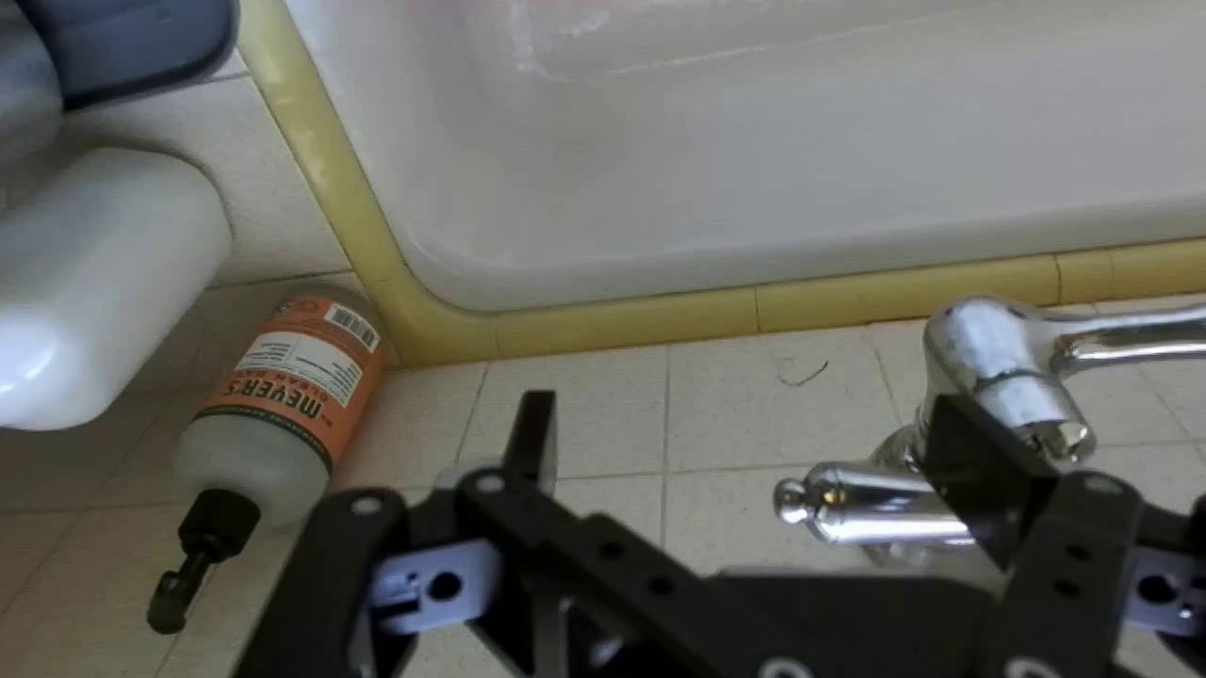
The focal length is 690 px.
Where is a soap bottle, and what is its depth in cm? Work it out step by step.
Pixel: (266, 436)
Opposite edges: (152, 596), (367, 311)
Size in the image = sqrt((367 - 152)^2 + (596 - 311)^2) = 357 px
Real size: about 17.1 cm
Depth = focal length * real size / size in the image = 690 * 17.1 / 357 = 33.1 cm
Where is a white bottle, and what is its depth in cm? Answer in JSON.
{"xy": [115, 238], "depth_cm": 29.2}
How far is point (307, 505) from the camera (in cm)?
32.7
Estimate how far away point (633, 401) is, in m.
0.36
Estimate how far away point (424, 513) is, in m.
0.11
